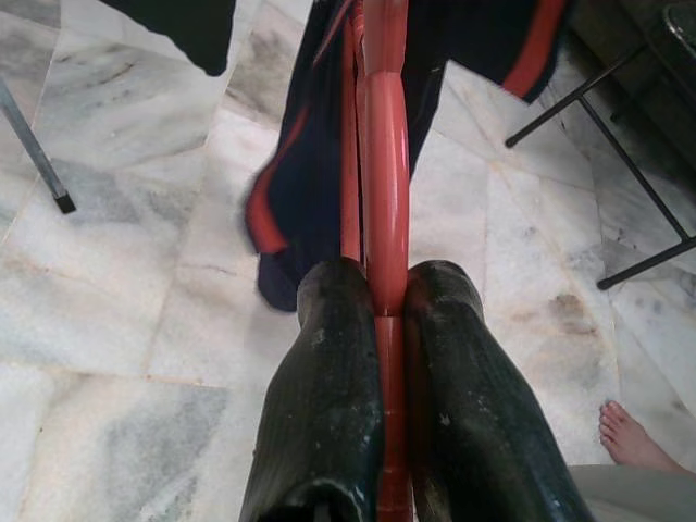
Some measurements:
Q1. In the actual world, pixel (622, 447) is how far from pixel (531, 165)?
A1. Approximately 67.1 cm.

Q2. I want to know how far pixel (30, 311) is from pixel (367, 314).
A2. Approximately 79.7 cm.

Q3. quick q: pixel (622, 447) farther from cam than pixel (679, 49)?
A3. Yes.

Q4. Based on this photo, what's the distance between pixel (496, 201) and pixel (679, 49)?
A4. Approximately 42.8 cm.

